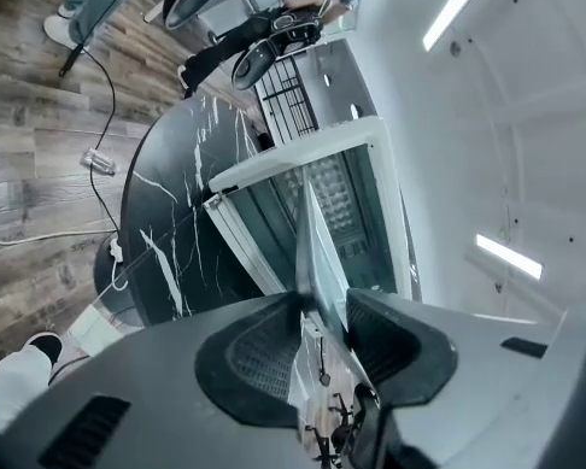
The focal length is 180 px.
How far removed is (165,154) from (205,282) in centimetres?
16.8

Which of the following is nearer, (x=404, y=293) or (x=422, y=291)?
(x=404, y=293)

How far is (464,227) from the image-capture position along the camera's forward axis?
2.79 metres

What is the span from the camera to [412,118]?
8.033 ft

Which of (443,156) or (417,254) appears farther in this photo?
(417,254)

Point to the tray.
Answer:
(314,248)

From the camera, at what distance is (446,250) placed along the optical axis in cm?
317.7

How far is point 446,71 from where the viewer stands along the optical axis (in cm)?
158.4

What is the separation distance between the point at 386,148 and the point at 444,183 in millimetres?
3821

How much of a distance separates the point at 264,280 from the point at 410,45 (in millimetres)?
4262

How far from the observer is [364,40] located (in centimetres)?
206.5

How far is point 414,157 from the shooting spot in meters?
2.71

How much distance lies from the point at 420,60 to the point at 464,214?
311.1cm

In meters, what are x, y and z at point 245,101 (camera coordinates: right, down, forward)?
(-0.821, -2.053, 2.408)

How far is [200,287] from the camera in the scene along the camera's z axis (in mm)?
212

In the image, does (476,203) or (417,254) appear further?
(417,254)

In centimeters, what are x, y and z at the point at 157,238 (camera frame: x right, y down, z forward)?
(-14.2, 0.8, 17.3)

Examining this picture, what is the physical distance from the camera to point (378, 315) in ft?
0.27
